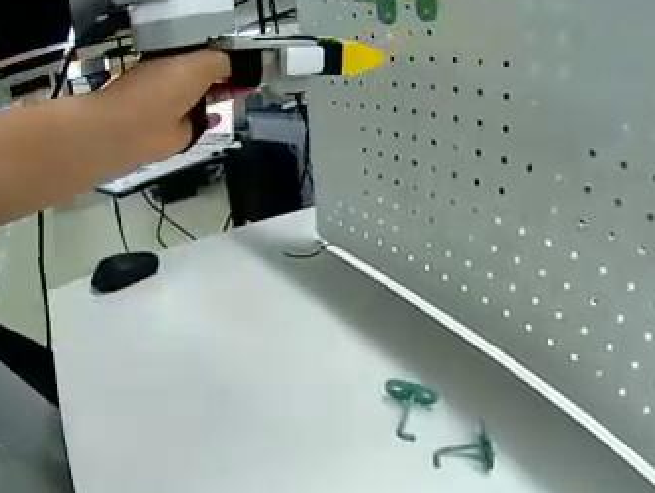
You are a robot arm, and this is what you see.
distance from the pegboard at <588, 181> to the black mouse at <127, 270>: 529 mm
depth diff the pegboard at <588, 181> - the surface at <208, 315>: -187 mm
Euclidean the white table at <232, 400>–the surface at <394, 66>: 345 mm
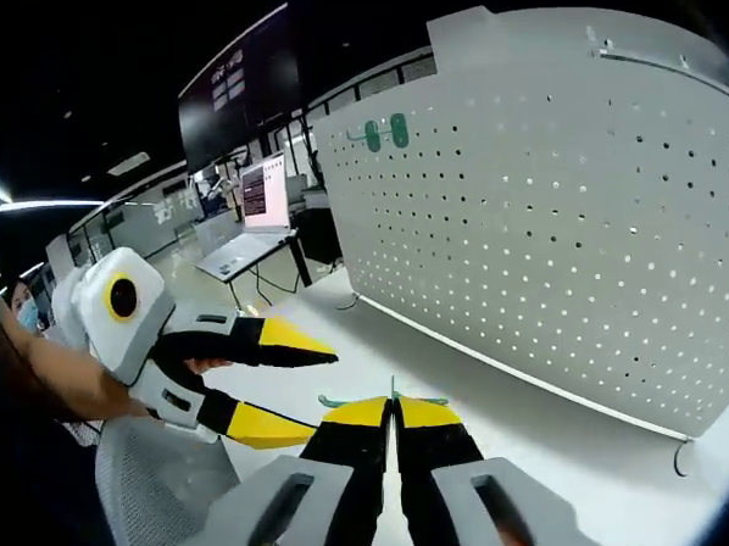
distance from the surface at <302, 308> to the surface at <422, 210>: 375 mm
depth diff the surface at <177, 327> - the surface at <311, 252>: -2875 mm
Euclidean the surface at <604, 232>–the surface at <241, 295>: 2983 mm
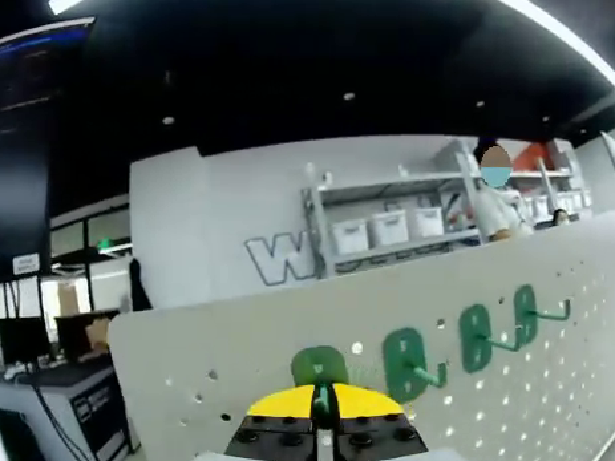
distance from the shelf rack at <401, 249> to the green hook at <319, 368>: 2138 mm
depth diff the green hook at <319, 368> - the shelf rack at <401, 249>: -2007 mm
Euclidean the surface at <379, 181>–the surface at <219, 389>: 2314 mm
